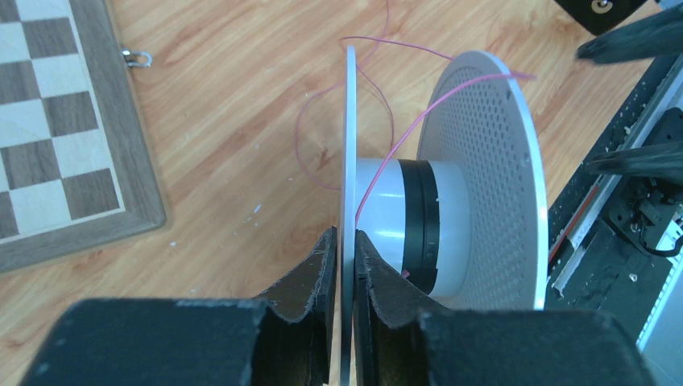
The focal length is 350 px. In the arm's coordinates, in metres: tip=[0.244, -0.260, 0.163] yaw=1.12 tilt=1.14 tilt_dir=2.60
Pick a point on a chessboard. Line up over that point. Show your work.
Chessboard: at (79, 189)
Spot straight below the gripper: (306, 258)
Gap right in the image: about -0.163 m
Gap up in the image: about 0.041 m
Image right, in the arm's axes = (cos(yaw), sin(yaw)) = (cos(1.12), sin(1.12)) = (0.436, 0.900)
Image up, in the arm's axes = (-sin(yaw), cos(yaw)) = (-0.900, 0.436)
Move = gap right * image right + gap up * image up = -0.163 * (0.436, 0.900) + 0.041 * (-0.900, 0.436) = (-0.108, -0.129) m
Target = tip + move = (0.244, -0.260) + (-0.108, -0.129) = (0.136, -0.389) m
Distance to move = sqrt((-0.108)^2 + (-0.129)^2) = 0.168 m
Lined up to begin with (within 0.02 m)? 0.168 >= 0.02, so no
